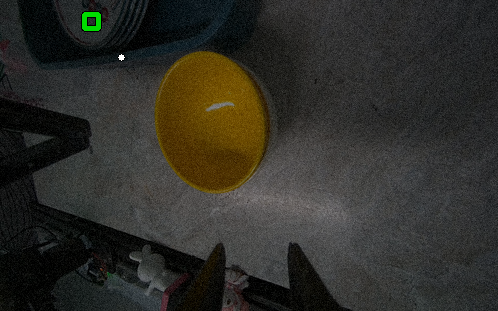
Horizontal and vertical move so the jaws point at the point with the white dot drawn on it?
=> 13.6 cm left and 8.9 cm up, then it's aligned.
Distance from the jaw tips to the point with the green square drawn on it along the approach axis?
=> I'd say 24.5 cm.
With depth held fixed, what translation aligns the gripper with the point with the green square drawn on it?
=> Shift 23.3 cm left and 13.2 cm up.
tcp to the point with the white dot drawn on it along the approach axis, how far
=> Still 14.1 cm.
